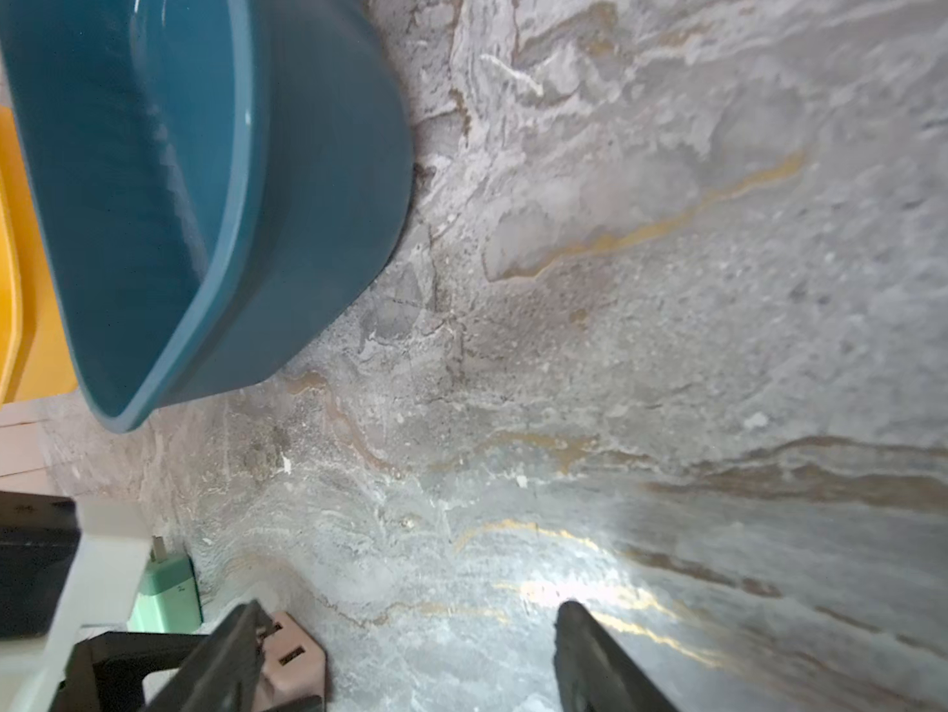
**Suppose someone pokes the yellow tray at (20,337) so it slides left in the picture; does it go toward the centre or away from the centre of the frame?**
away from the centre

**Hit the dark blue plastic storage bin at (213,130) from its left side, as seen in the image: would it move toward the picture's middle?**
yes

